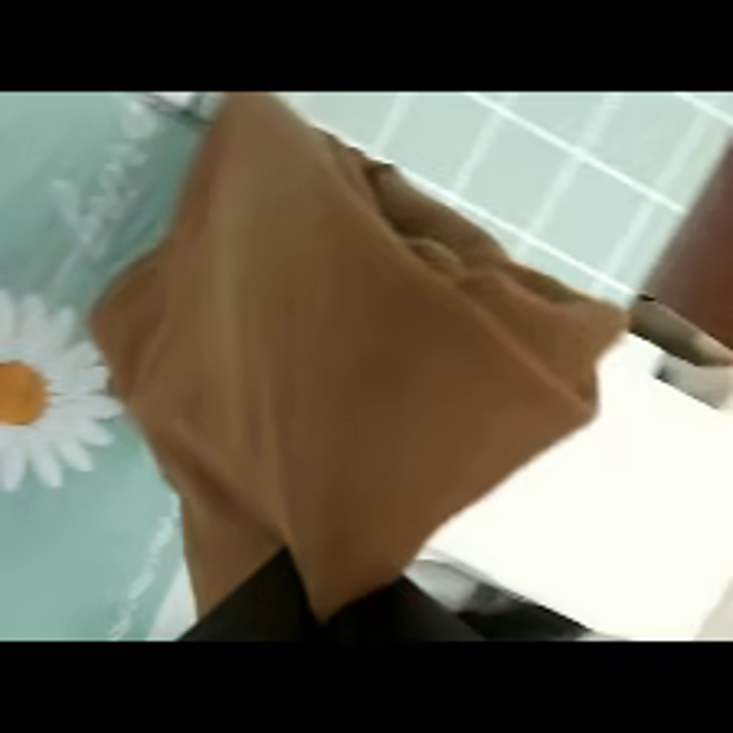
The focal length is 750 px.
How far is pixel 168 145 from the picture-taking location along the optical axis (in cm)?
42.7

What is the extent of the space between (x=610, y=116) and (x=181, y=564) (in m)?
0.375

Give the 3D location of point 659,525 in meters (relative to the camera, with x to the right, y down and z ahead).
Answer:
(0.211, 0.072, 0.465)

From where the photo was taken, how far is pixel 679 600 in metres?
0.481

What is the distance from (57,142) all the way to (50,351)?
0.394 ft

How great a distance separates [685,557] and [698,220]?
0.208 metres

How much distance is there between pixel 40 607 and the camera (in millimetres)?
481

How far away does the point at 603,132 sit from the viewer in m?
0.441

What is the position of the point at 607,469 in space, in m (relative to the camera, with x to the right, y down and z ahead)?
(0.173, 0.037, 0.450)

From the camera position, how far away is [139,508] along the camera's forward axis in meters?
0.468

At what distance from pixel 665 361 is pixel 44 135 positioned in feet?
1.281

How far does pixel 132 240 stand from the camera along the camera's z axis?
43.6 cm

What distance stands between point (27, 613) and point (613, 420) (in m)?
0.383

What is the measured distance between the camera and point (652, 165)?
445 mm

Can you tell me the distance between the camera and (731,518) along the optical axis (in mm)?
471

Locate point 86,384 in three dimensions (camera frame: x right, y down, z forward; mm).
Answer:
(-140, -14, 453)

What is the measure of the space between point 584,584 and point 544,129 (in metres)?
0.276

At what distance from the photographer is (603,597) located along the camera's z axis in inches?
18.58
